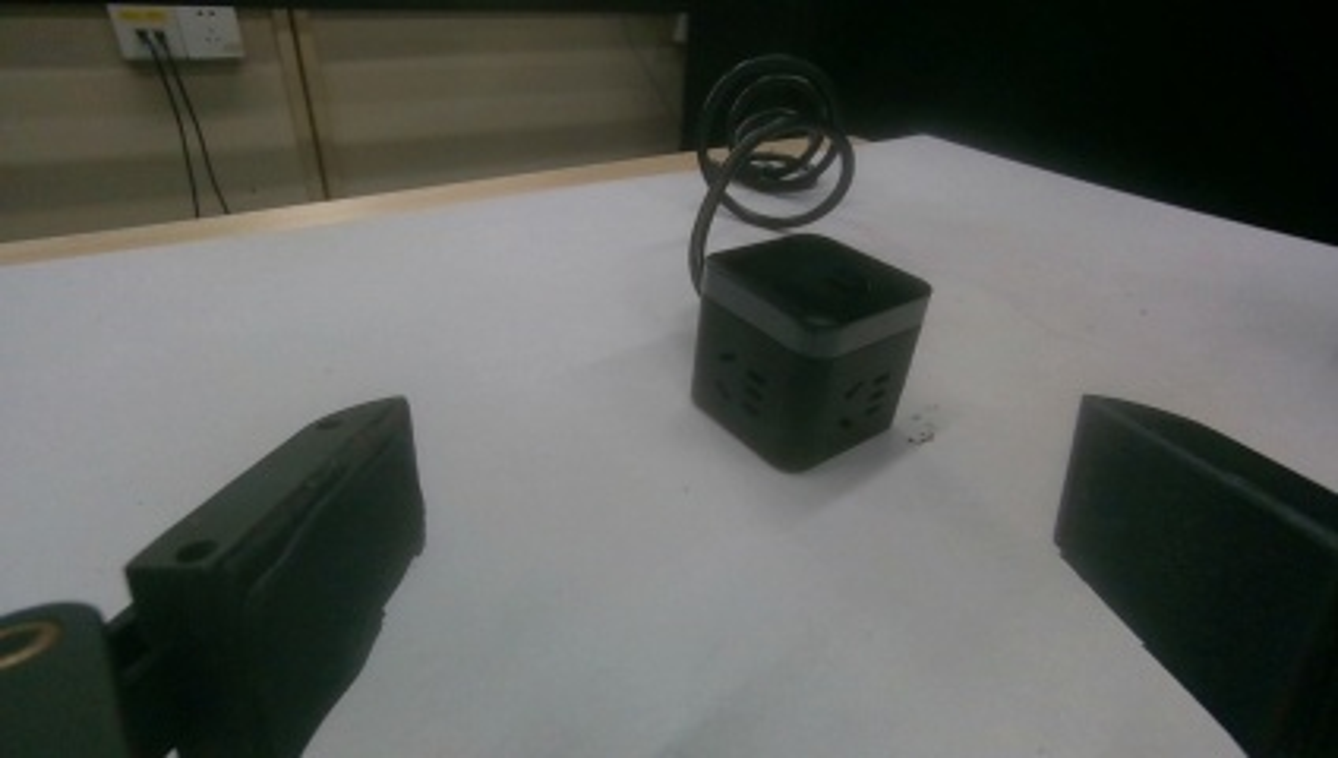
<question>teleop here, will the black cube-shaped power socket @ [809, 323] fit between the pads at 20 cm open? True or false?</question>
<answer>true</answer>
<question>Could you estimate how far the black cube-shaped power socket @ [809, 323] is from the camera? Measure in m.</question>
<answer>Estimated at 0.201 m.</answer>
